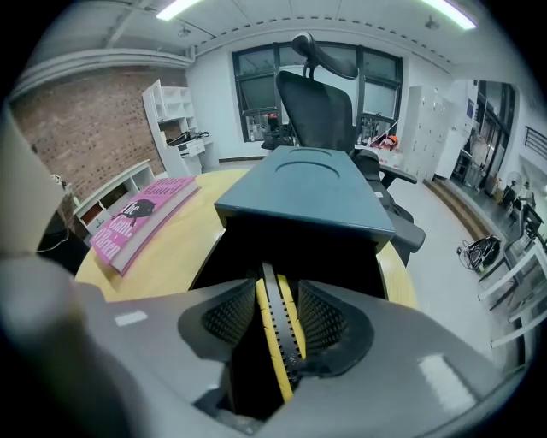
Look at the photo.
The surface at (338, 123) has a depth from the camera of 49.0 cm.
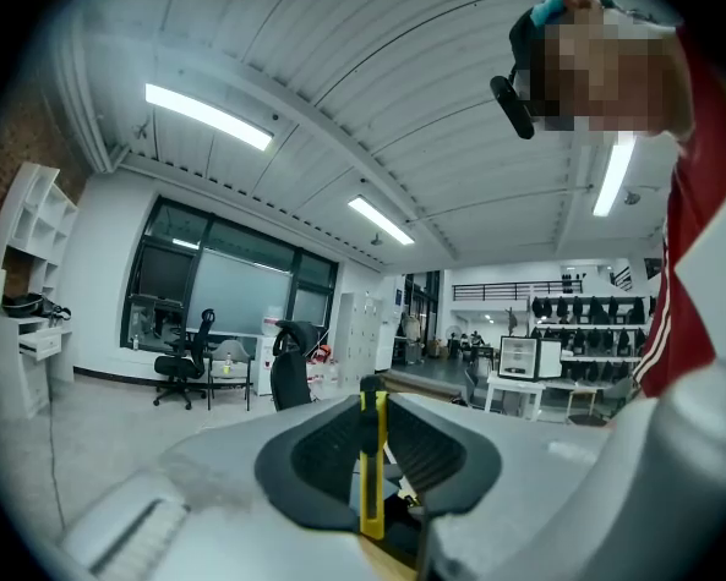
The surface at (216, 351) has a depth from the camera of 190.4 cm.
